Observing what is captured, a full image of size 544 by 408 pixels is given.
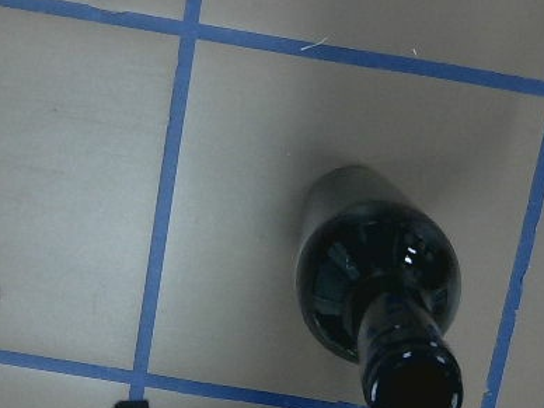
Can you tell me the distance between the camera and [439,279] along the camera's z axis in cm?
26.7

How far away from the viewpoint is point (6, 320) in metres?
0.452

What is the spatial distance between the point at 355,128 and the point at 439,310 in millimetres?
174

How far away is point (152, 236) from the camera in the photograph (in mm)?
436

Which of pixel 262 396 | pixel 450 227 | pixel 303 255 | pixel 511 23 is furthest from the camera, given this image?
pixel 262 396

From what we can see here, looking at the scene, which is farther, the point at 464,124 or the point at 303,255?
the point at 464,124

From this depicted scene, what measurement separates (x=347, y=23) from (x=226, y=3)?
0.253 ft

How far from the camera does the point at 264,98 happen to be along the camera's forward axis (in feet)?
1.362

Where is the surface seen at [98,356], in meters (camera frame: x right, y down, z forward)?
(-0.118, 0.105, 0.454)

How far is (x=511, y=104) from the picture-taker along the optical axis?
1.339 feet

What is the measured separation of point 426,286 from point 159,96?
0.231 metres

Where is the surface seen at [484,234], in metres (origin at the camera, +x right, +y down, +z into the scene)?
(0.140, 0.020, 0.425)

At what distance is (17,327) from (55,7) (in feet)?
0.707

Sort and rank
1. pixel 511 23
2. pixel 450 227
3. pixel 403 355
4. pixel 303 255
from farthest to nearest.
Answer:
pixel 450 227
pixel 511 23
pixel 303 255
pixel 403 355

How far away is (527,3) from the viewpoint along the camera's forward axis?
39.6 centimetres

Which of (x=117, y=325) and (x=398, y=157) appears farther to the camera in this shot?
(x=117, y=325)

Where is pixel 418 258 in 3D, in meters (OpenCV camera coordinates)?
(0.059, 0.022, 0.261)

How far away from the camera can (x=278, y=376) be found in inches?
17.74

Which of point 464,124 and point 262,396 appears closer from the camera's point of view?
point 464,124

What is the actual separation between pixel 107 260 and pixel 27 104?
0.114 meters

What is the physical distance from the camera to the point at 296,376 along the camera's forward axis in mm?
450

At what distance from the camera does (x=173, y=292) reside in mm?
443

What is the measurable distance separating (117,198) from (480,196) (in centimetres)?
23.9
